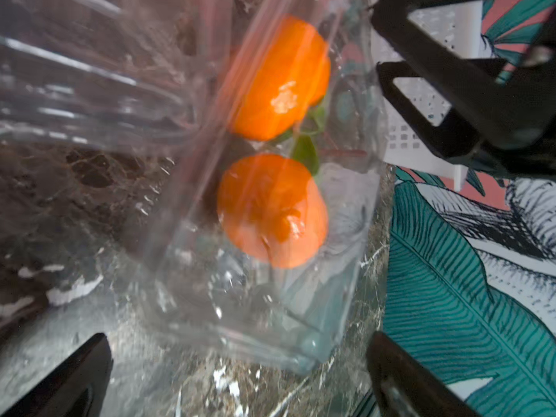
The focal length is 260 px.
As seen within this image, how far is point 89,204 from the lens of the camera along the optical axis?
10.4 centimetres

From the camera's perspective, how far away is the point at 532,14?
532 mm

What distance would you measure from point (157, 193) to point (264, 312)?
5.41 inches

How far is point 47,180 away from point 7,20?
0.054 metres

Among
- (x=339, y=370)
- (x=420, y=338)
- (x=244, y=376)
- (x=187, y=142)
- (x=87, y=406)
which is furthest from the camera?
(x=420, y=338)

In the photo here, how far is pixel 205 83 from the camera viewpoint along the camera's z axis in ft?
0.500

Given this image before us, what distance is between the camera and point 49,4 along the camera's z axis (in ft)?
0.280

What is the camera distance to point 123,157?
115 millimetres

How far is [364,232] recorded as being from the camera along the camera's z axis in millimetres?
428

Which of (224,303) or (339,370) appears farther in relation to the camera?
(339,370)

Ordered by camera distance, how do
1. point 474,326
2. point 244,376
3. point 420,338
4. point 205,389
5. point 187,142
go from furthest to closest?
point 420,338 → point 474,326 → point 244,376 → point 205,389 → point 187,142

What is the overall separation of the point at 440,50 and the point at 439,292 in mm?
568

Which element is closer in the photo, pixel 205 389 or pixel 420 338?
pixel 205 389

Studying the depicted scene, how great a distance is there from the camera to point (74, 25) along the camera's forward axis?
0.306 ft

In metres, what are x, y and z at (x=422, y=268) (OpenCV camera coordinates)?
(0.291, 0.114, 0.606)

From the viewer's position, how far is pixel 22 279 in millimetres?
86

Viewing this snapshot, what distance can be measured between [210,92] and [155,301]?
0.119m

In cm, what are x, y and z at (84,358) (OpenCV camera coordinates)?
(-5.9, 4.3, 7.3)

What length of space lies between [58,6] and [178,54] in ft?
0.187

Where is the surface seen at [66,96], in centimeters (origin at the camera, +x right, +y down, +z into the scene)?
(-8.6, -4.3, 9.3)

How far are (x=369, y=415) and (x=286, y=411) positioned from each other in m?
0.284

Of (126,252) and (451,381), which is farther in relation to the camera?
(451,381)

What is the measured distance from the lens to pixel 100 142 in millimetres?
105
